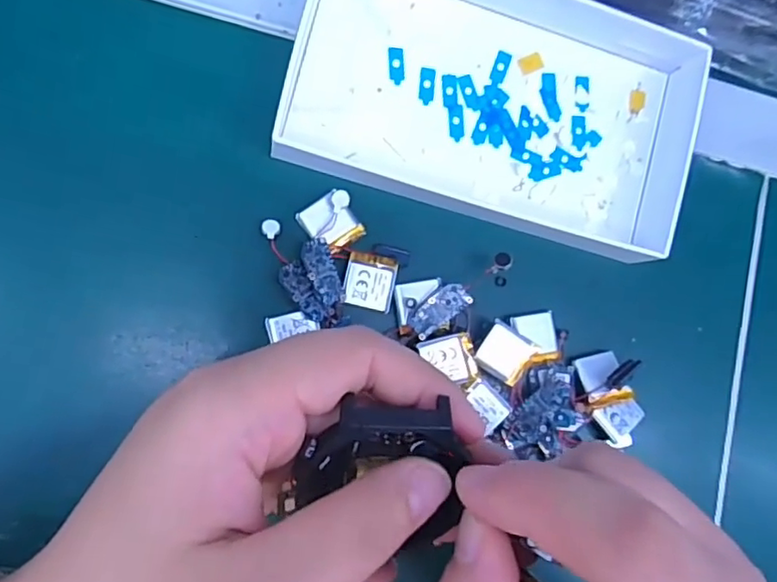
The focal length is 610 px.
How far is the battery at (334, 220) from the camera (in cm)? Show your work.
Endpoints: (300, 227), (348, 194)
Actual size ≈ 2.4 cm
Size in the image = sqrt((348 - 300)^2 + (227 - 194)^2) = 58 px
Depth = focal length * actual size / size in the image = 610 * 2.4 / 58 = 25.2 cm
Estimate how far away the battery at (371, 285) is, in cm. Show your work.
Endpoints: (375, 254), (363, 308)
Actual size ≈ 2.4 cm
Size in the image = sqrt((375 - 363)^2 + (308 - 254)^2) = 55 px
Depth = focal length * actual size / size in the image = 610 * 2.4 / 55 = 26.6 cm
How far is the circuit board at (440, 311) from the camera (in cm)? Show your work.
Endpoints: (415, 334), (465, 287)
Actual size ≈ 2.9 cm
Size in the image = sqrt((465 - 415)^2 + (334 - 287)^2) = 69 px
Depth = focal length * actual size / size in the image = 610 * 2.9 / 69 = 25.6 cm
